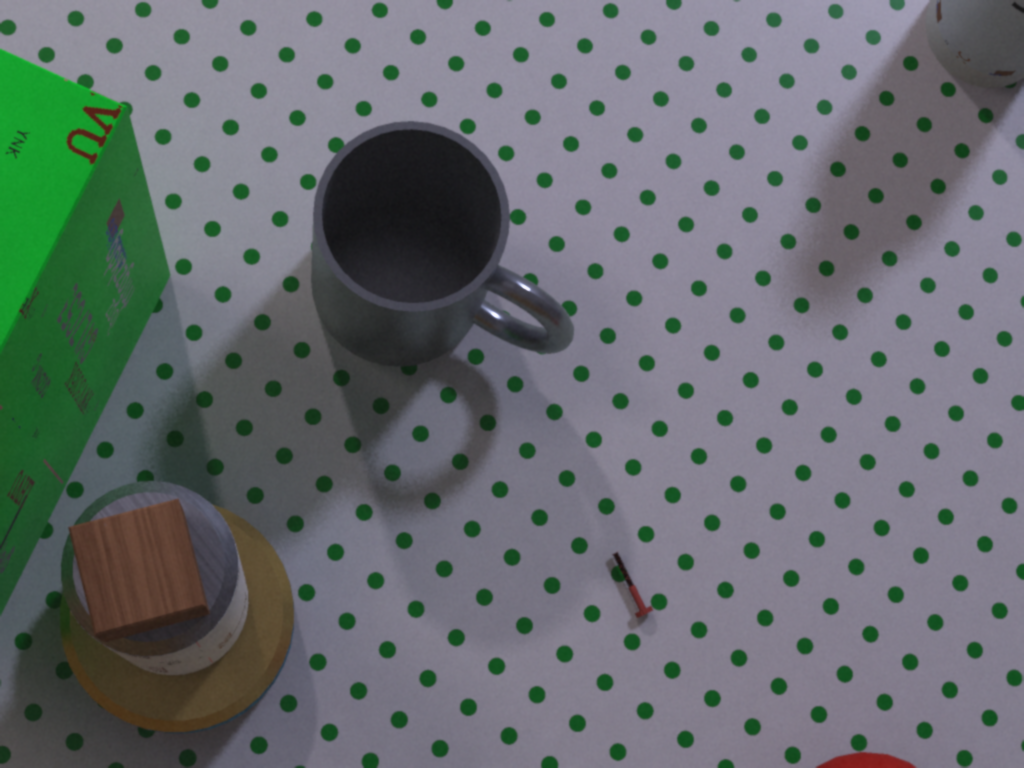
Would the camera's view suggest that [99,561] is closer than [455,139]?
Yes

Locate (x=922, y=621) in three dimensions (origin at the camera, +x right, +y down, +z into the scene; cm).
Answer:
(16.3, 9.4, 80.0)

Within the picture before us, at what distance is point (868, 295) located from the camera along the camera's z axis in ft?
2.701

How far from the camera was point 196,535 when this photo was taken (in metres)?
0.609

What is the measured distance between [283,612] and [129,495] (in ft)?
0.473

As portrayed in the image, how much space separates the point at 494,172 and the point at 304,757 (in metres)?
0.234

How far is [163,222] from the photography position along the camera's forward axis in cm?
79.8

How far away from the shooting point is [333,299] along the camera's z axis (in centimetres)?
73.7

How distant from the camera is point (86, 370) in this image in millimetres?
711

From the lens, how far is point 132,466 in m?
0.779

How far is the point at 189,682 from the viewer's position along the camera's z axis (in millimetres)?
732

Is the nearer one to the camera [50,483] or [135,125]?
[50,483]

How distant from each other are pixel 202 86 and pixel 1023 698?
0.408 m

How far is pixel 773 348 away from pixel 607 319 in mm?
68

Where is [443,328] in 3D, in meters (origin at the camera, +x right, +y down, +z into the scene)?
(-0.025, -0.020, 0.743)

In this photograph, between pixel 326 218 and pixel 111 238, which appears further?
pixel 326 218

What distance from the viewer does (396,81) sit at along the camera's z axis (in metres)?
0.819
